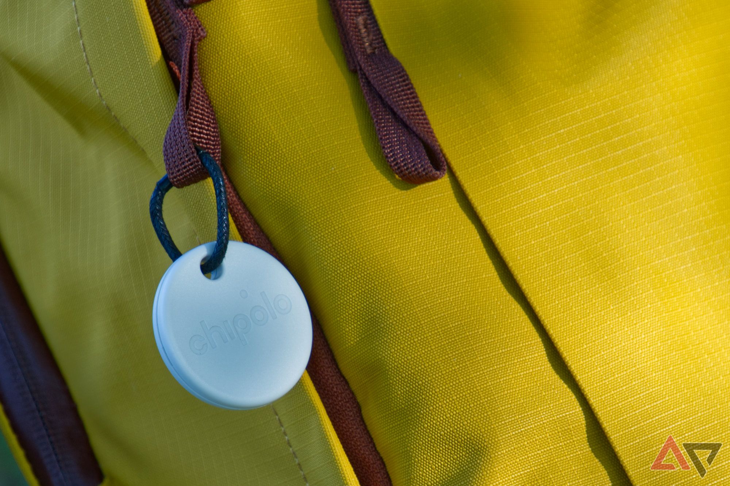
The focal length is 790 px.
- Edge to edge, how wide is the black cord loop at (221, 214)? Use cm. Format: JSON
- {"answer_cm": 1.7}
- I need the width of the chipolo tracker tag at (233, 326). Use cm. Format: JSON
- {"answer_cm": 3.8}
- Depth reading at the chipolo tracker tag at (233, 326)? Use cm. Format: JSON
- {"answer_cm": 17.7}
